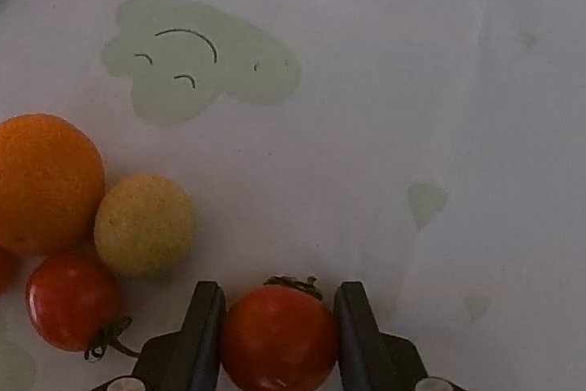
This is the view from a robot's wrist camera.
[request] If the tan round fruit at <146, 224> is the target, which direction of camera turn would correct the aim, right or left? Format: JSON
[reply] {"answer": "left"}
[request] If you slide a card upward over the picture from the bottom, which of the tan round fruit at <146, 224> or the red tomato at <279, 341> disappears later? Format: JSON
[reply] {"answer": "the tan round fruit"}
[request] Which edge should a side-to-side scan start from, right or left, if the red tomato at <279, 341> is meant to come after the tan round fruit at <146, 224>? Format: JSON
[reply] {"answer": "left"}
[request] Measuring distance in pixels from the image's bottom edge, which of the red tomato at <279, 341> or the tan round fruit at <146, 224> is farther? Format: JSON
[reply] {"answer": "the tan round fruit"}
